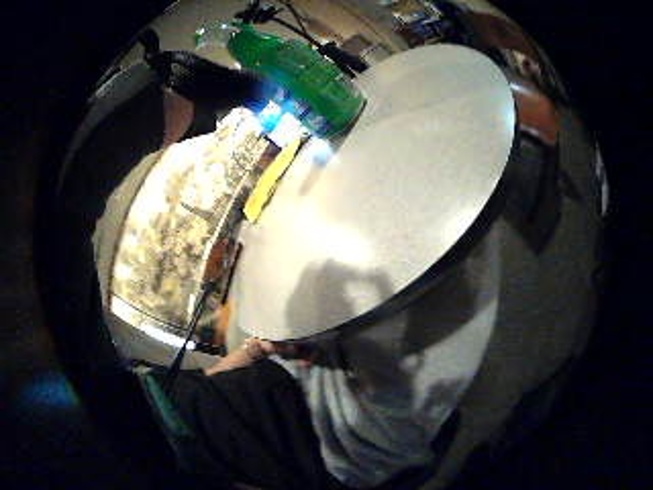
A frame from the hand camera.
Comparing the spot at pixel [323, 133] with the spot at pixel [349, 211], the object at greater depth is the spot at pixel [323, 133].
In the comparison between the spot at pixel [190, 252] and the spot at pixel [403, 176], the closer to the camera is the spot at pixel [403, 176].
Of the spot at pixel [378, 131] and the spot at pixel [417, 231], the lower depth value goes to the spot at pixel [417, 231].
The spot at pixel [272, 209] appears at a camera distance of 24 centimetres.
